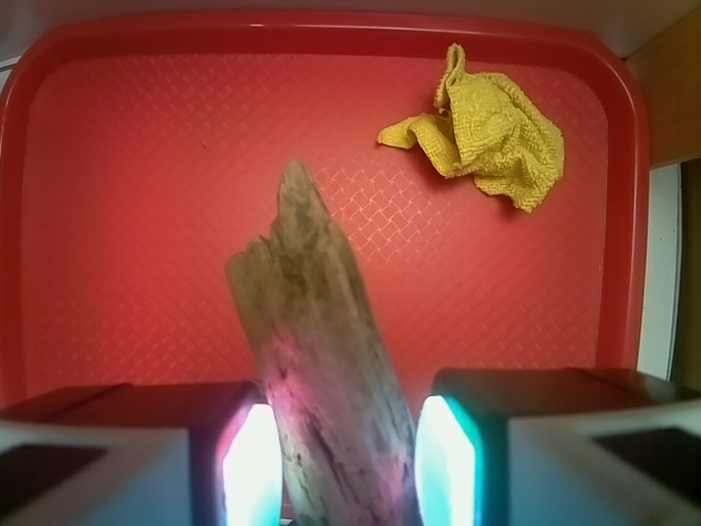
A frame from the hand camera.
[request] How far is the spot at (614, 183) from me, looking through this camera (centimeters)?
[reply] 22 centimeters
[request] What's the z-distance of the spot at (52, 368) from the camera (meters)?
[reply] 0.22 meters
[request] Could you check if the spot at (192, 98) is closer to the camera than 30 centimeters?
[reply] Yes
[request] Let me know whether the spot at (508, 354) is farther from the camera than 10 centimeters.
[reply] Yes
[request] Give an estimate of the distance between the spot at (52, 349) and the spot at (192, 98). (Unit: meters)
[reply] 0.18 meters
